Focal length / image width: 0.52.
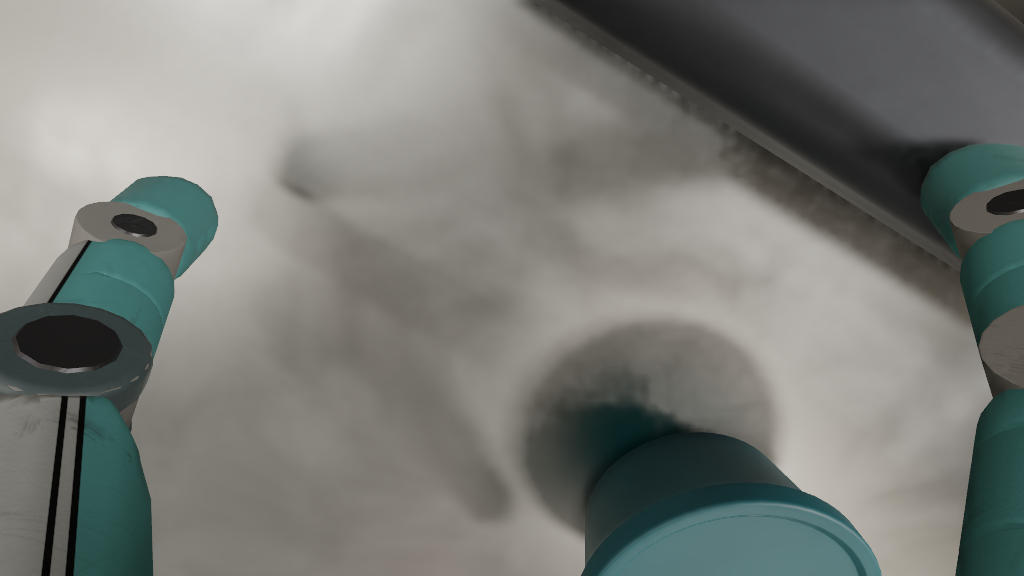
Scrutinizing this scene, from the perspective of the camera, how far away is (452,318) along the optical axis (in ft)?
0.64

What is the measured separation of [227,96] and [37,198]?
0.241 ft

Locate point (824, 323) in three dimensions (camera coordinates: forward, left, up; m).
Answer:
(0.201, -0.115, -0.013)

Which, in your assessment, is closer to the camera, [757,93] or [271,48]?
[757,93]

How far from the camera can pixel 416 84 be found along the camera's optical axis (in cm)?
16.7

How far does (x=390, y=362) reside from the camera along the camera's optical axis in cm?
20.2

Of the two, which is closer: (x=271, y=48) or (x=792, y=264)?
(x=271, y=48)

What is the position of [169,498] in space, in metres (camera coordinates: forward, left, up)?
(0.222, 0.139, -0.086)

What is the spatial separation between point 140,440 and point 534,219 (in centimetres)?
17.5

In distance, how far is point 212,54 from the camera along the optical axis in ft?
0.53

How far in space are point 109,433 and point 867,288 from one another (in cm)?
22.0

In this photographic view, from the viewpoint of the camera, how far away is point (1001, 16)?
123 mm

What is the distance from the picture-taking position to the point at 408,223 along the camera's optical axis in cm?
18.3

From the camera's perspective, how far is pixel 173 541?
0.757 feet

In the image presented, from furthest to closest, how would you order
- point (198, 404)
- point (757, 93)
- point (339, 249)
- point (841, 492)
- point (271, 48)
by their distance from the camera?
1. point (841, 492)
2. point (198, 404)
3. point (339, 249)
4. point (271, 48)
5. point (757, 93)

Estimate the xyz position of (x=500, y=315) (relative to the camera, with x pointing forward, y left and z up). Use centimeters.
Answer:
(19.6, 0.4, -1.0)

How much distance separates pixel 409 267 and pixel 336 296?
0.093 feet

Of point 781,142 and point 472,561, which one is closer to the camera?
point 781,142

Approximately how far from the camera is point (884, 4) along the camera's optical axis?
0.384 feet

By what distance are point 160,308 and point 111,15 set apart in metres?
0.11

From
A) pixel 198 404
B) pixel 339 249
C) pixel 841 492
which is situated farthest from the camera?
pixel 841 492

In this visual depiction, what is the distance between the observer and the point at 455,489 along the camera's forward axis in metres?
0.23

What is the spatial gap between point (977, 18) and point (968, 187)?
40 mm
